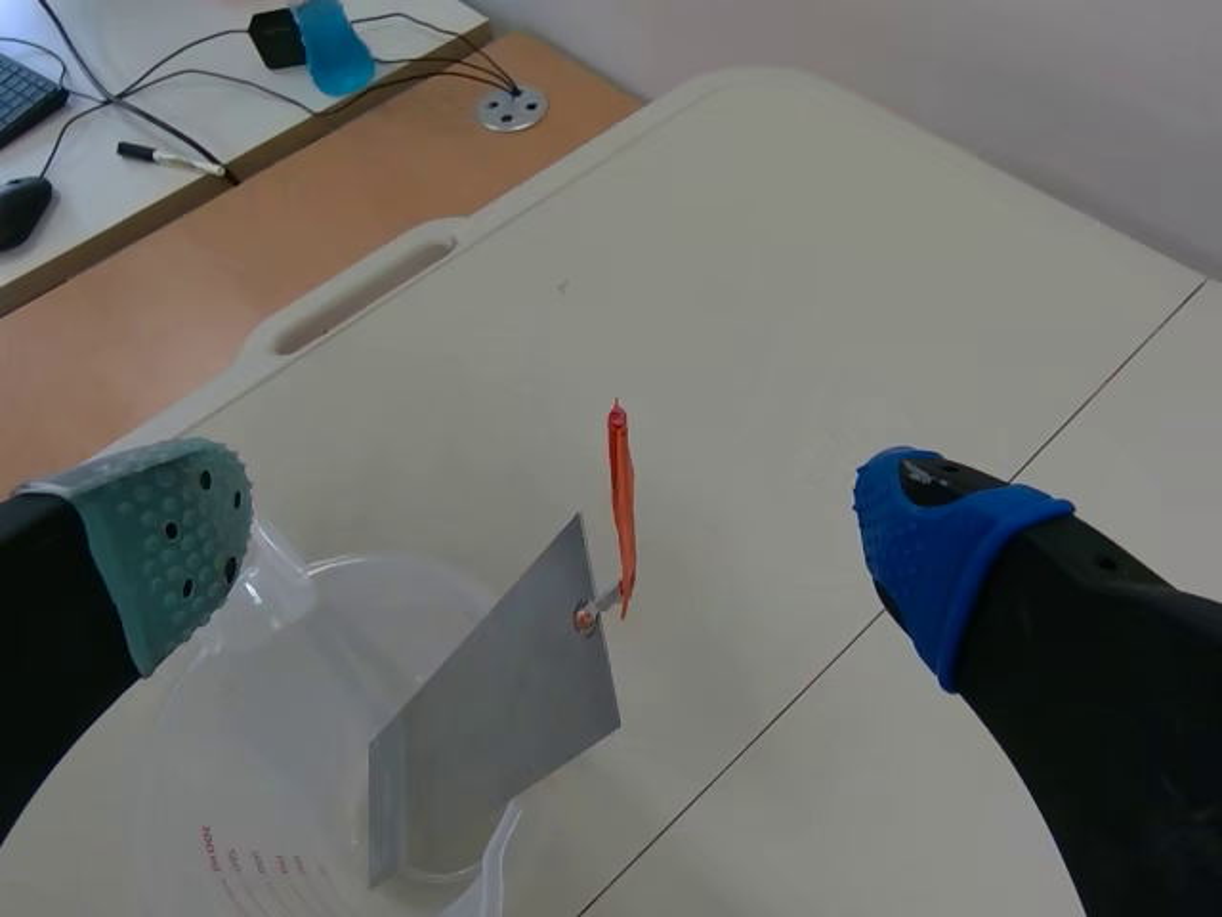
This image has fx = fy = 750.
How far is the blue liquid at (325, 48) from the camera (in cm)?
79.2
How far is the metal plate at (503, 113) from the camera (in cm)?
80.4
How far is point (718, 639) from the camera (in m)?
0.263
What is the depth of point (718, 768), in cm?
24.2
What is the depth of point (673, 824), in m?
0.236
